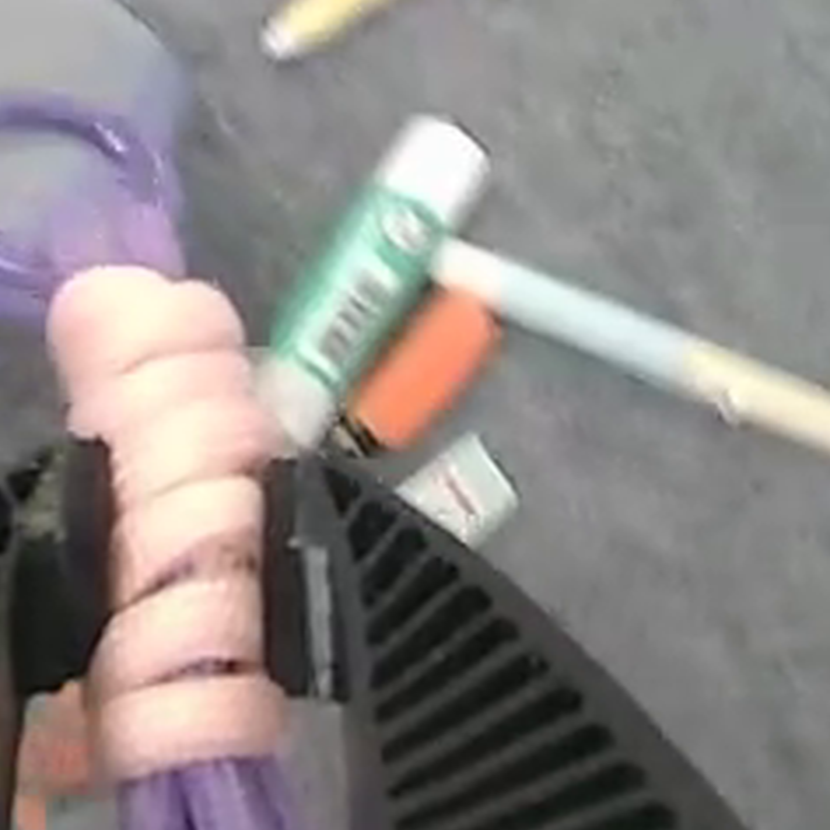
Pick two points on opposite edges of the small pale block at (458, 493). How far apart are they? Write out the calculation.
Physical span ≈ 1.9 cm
Opposite edges: (433, 460), (488, 533)
Span in the image = √((488 - 433)² + (533 - 460)²) = 91 px
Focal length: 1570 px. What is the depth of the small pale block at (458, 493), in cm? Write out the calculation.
Distance = focal length × physical span / span in the image = 1570 × 1.9 / 91 = 32.8 cm
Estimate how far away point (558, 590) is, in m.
0.336
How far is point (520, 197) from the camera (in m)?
0.366
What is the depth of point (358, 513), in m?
0.119
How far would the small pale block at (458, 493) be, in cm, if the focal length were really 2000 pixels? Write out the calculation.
Distance = focal length × physical span / span in the image = 2000 × 1.9 / 91 = 41.8 cm
